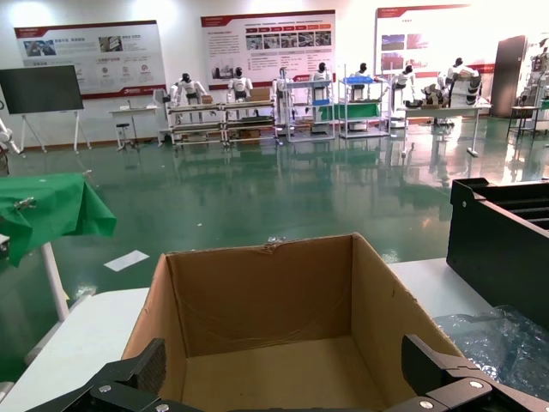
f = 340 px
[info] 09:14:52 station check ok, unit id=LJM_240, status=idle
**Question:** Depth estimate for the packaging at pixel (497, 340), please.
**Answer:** about 0.43 m

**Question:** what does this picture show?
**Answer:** it shows an empty open cardboard box between two gripper parts, in a large room with a green floor and several robots lined up at the back.

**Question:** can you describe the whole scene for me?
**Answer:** an open, empty cardboard box sits in front of the camera with dark gripper parts on either side of it. behind it is a big room with a shiny green floor, and a row of humanoid-looking robots stands by racks and tables along the far wall. there are posters on the wall, a dark screen on a stand to the left and a black bin to the right.

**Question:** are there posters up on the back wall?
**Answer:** yes, there are

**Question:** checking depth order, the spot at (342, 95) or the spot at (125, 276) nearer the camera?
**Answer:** the spot at (125, 276)

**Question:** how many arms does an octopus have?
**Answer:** eight arms

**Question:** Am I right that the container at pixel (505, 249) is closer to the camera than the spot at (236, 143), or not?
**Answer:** yes

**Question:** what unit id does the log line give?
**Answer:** the unit id in the log is LJM_240.

